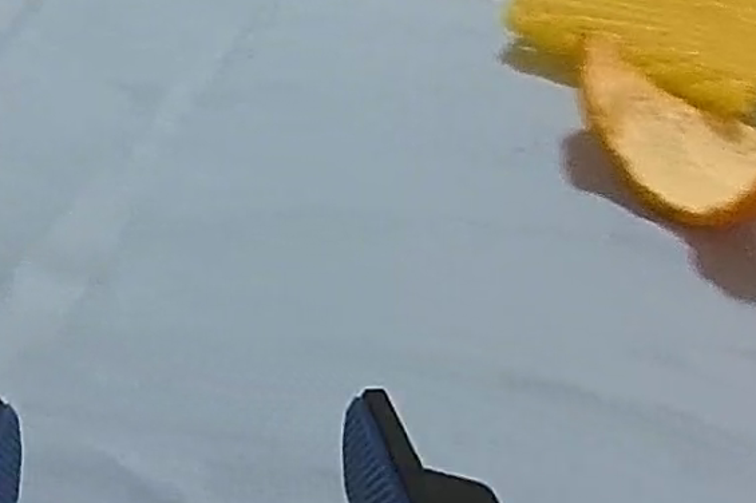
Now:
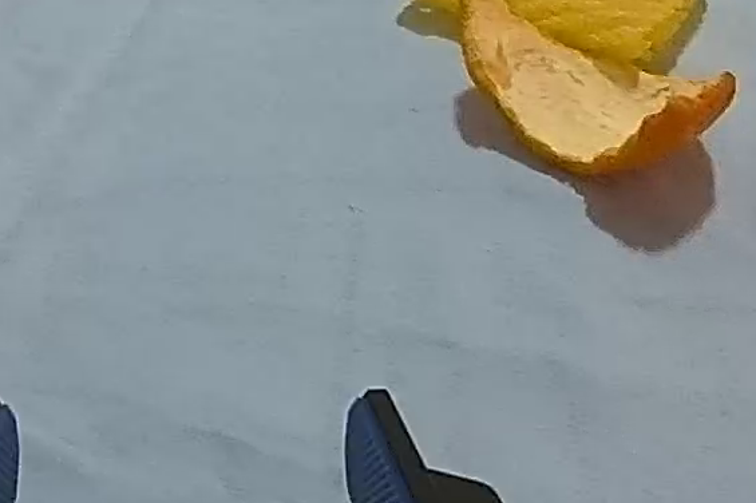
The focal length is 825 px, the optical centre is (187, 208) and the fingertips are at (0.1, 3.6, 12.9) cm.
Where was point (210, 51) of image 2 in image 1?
[311, 78]
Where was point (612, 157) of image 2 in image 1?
[722, 210]
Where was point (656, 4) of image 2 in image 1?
out of view
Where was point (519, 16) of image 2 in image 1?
[628, 63]
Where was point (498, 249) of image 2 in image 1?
[606, 295]
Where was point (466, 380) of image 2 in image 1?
[577, 424]
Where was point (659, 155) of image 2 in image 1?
out of view
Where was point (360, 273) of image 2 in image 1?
[468, 313]
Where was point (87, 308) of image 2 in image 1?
[193, 338]
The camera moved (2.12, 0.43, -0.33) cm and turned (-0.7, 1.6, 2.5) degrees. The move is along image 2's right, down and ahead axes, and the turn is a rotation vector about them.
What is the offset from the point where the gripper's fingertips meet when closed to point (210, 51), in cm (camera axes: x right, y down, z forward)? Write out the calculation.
Same point in image 1: (311, 78)
Lens distortion: small
With the camera's turn undone = (311, 78) rotated by (0.7, -1.6, -2.5) degrees = (282, 63)
Shift in x = 282 - 210 = 72 px
Pixels from centre = 282 - 187 = 95 px
Depth = (focal length * move right - pixels from centre * move ahead) / shift = (825 * 2.12 - 95 * (-0.33)) / 72 = (1749 - (-31.35)) / 72 = 1780.35 / 72 = 24.7 cm
Right of the camera = (x - centre x) * depth / focal length = (210 - 187) * 24.7 / 825 = 0.7 cm
Down from the camera = (y - centre y) * depth / focal length = (51 - 208) * 24.7 / 825 = -4.7 cm
From the fingertips = (right, down, depth) - fingertips = (0.7, -4.7, 24.7) - (0.1, 3.6, 12.9) = (0.6, -8.3, 11.8) cm
Between the fingers? no
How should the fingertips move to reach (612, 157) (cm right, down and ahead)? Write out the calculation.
Same point in image 1: (722, 210)
Lens distortion: too large to triangulate
Estimated depth ≈ 15.8 cm
Right of the camera ≈ 9.0 cm
Down from the camera ≈ -1.1 cm
From the fingertips = (right, down, depth) - fingertips = (9.0, -1.1, 15.8) - (0.1, 3.6, 12.9) = (8.9, -4.7, 2.9) cm
Between the fingers? no
